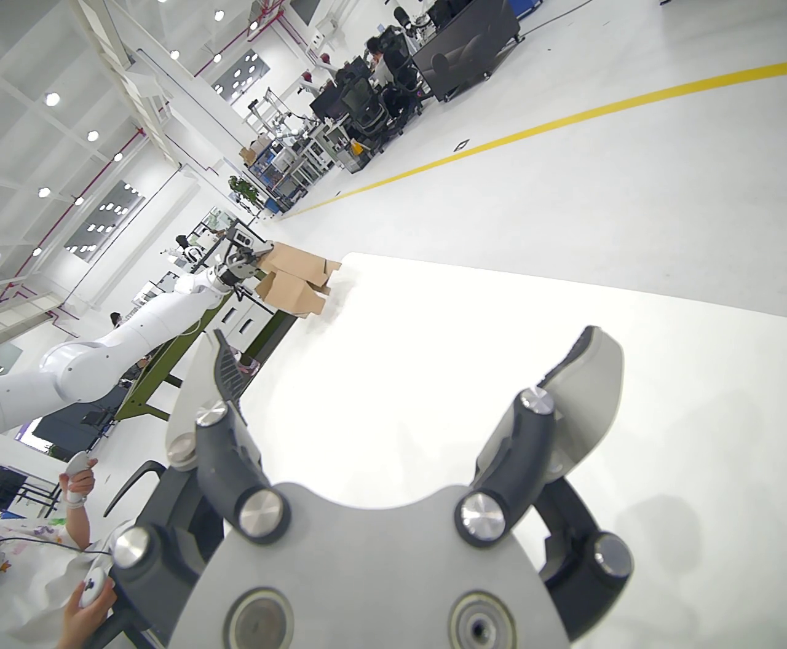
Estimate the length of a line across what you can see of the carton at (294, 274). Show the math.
Physical size ≈ 14.6 cm
Opposite edges: (281, 309), (304, 251)
Size in pixels = √((304 − 281)² + (309 − 251)²) = 62 px
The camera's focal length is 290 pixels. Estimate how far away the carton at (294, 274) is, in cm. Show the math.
Depth = focal length × physical size / size in pixels = 290 × 14.6 / 62 = 68.3 cm
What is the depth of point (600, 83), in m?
1.67
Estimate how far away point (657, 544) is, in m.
0.16
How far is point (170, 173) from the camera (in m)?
4.92
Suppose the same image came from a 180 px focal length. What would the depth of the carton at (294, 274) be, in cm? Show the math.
Depth = focal length × physical size / size in pixels = 180 × 14.6 / 62 = 42.4 cm
